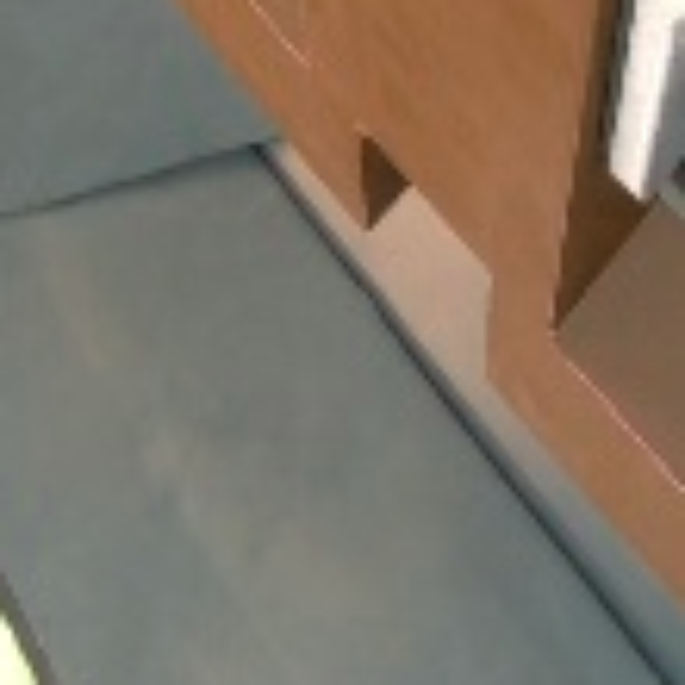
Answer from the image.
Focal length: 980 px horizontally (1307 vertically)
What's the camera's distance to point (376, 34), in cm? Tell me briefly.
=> The distance between the lens and point (376, 34) is 14.9 cm.
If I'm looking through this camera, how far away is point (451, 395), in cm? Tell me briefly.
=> The distance from the camera to point (451, 395) is 48.9 cm.
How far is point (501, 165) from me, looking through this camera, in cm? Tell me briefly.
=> The z-distance from the camera to point (501, 165) is 13.8 cm.
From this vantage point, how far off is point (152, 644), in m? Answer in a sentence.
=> Relative to the camera, point (152, 644) sits at a depth of 0.397 m.
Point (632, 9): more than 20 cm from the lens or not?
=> nope
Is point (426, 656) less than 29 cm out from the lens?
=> nope
